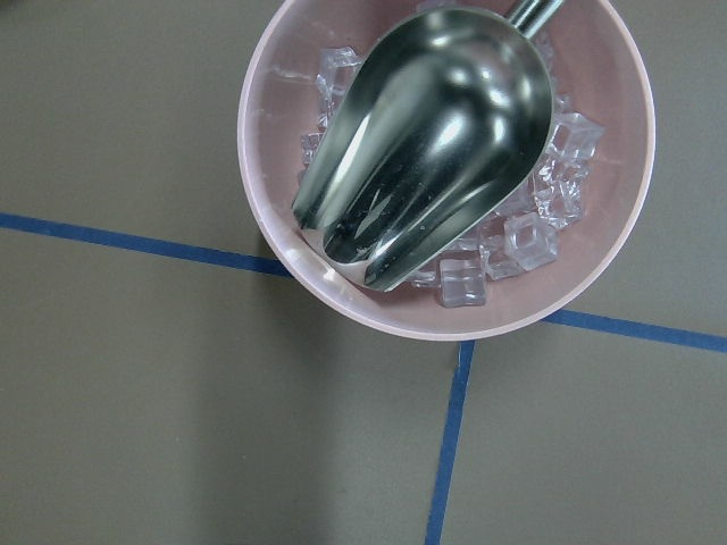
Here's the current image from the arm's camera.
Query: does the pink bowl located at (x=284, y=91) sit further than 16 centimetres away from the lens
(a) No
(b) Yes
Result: b
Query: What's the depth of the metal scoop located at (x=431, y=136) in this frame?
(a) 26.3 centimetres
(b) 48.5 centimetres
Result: a
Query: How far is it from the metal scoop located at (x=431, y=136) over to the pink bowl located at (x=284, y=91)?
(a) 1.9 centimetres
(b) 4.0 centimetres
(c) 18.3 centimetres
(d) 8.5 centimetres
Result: d
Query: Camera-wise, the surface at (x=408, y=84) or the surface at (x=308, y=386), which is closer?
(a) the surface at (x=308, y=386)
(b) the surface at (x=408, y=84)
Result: b
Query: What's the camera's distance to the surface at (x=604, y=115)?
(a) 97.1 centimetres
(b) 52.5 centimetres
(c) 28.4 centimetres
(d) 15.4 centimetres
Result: c
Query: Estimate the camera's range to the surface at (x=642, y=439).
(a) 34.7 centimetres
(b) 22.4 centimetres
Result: a
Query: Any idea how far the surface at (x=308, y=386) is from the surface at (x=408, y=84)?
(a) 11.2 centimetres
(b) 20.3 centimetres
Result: b
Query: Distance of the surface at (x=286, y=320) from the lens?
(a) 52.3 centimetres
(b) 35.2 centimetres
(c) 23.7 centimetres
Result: b
